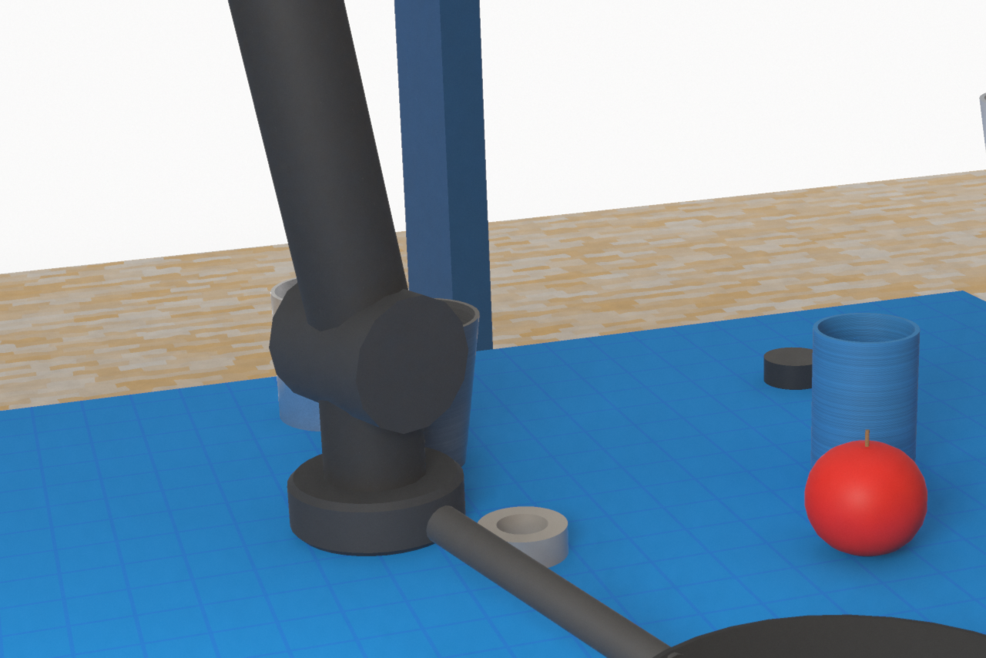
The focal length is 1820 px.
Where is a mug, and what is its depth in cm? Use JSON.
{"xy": [864, 381], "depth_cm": 116.3}
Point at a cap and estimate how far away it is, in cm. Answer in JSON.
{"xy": [789, 368], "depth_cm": 139.3}
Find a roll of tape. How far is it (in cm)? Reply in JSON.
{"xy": [531, 532], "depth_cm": 113.8}
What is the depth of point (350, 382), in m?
1.089
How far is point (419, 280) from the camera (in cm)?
399.2
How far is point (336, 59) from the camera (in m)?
1.045
